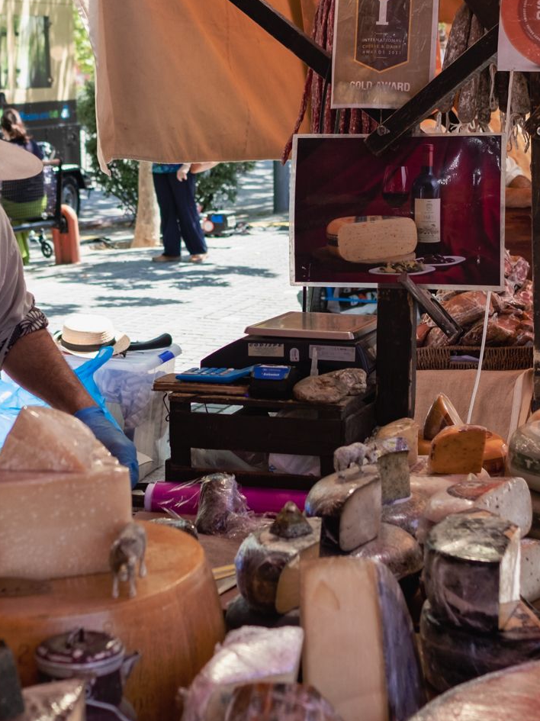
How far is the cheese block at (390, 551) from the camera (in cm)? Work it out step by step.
Endpoints: (365, 543), (419, 572)
True span ≈ 11.5 cm
Span in the image = √((419 - 365)² + (572 - 543)²) = 61 px
Focal length ≈ 1210 px
Distance = focal length · true span / span in the image = 1210 · 11.5 / 61 = 228.1 cm
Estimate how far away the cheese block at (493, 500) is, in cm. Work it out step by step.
Endpoints: (446, 488), (528, 533)
True span ≈ 19.0 cm
Span in the image = √((528 - 446)² + (533 - 488)²) = 94 px
Distance = focal length · true span / span in the image = 1210 · 19.0 / 94 = 244.6 cm
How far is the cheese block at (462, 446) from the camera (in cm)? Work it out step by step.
Endpoints: (430, 450), (484, 450)
True span ≈ 12.4 cm
Span in the image = 484 - 430 = 54 px
Distance = focal length · true span / span in the image = 1210 · 12.4 / 54 = 277.9 cm
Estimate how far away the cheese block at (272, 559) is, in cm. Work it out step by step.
Endpoints: (296, 505), (252, 608)
True span ≈ 18.8 cm
Span in the image = √((296 - 252)² + (608 - 505)²) = 112 px
Distance = focal length · true span / span in the image = 1210 · 18.8 / 112 = 203.1 cm
